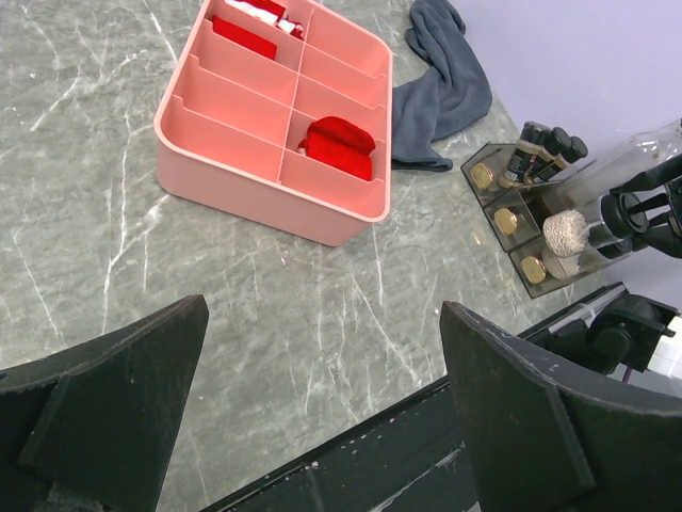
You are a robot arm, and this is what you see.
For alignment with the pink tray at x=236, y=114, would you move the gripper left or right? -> left
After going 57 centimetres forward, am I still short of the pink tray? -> no
